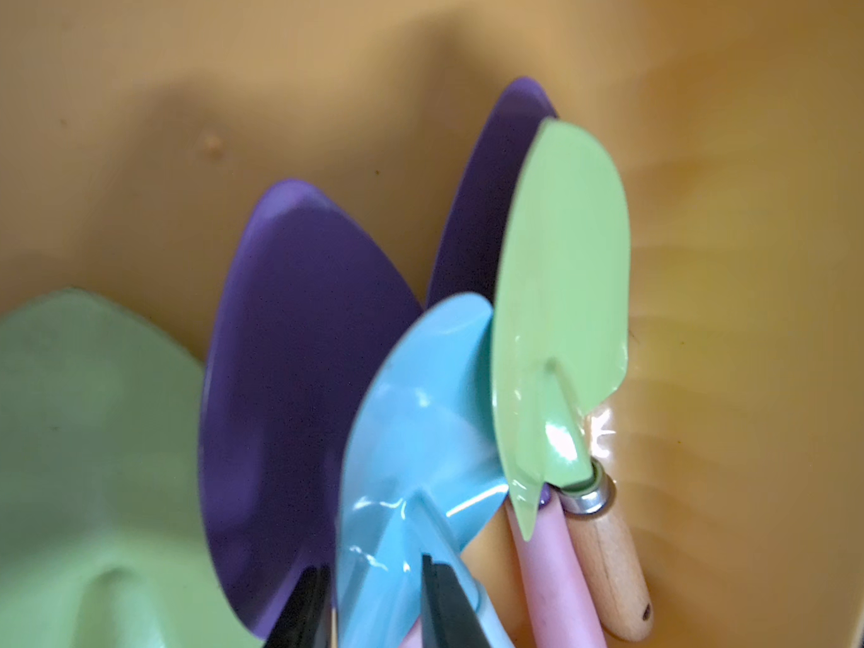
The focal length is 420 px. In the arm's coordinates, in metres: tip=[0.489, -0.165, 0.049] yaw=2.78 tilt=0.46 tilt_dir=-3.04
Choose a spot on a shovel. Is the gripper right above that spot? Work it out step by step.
Shovel: at (51, 598)
Spot straight below the gripper: (370, 594)
Error right in the image ≈ -0.064 m
Error up in the image ≈ 0.003 m
Image right, in the arm's axes = (cos(yaw), sin(yaw)) = (cos(2.78), sin(2.78)) = (-0.935, 0.354)
Image up, in the arm's axes = (-sin(yaw), cos(yaw)) = (-0.354, -0.935)
Move = error right * image right + error up * image up = -0.064 * (-0.935, 0.354) + 0.003 * (-0.354, -0.935) = (0.059, -0.025) m
Target = tip + move = (0.489, -0.165) + (0.059, -0.025) = (0.548, -0.190) m
Distance to move = sqrt(0.059^2 + (-0.025)^2) = 0.064 m
Lined up (within 0.02 m)? 0.064 >= 0.02, so no
